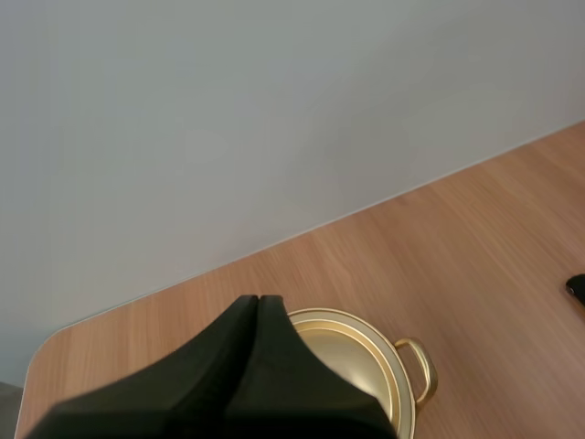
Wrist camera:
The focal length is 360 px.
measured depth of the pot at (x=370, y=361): 12.7 inches.
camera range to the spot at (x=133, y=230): 15.8 inches.
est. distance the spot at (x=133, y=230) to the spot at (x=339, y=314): 9.7 inches.
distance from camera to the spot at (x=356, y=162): 17.1 inches.
